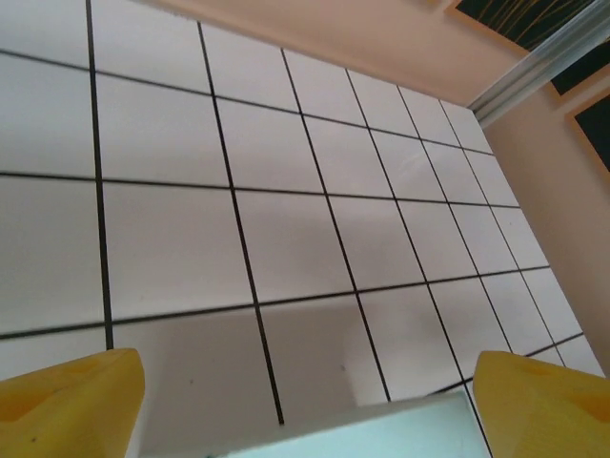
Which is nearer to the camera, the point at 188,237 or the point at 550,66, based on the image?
the point at 188,237

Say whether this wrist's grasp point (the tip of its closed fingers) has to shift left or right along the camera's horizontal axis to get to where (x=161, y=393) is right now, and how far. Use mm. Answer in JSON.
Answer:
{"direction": "left", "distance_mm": 86}

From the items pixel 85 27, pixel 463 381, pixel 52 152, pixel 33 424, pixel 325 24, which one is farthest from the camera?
pixel 325 24

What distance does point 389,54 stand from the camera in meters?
0.53

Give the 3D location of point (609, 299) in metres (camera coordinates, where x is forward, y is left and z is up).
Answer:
(0.538, -0.442, -0.098)

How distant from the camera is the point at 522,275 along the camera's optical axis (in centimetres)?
50.8

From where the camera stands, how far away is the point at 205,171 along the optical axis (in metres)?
0.31

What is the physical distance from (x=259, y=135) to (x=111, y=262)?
18.3 centimetres

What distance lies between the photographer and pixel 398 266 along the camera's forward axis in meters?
0.38

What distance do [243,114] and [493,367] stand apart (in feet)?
1.07

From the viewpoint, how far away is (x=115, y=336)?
224 millimetres

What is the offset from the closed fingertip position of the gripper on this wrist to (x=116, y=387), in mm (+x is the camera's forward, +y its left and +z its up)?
(-13, 42, 0)

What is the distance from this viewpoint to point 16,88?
257mm

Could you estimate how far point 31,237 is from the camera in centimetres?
22.3

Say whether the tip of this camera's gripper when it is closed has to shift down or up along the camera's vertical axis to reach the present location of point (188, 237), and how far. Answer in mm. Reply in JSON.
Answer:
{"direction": "up", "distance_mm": 30}

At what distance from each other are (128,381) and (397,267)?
0.33 meters

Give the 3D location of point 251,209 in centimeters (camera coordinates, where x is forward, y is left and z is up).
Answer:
(31.7, 4.4, 1.8)

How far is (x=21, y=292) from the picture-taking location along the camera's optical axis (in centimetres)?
20.9

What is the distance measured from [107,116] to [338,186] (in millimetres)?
217

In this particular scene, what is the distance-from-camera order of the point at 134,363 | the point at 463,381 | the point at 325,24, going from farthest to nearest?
the point at 325,24 → the point at 463,381 → the point at 134,363

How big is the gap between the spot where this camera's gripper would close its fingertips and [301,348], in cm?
19.9

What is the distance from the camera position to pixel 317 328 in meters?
0.30

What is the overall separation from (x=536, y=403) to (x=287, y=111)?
369 millimetres

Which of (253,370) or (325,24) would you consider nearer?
(253,370)

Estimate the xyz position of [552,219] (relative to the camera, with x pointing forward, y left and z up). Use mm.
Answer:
(599, -400, 18)

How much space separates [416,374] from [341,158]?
0.23 metres
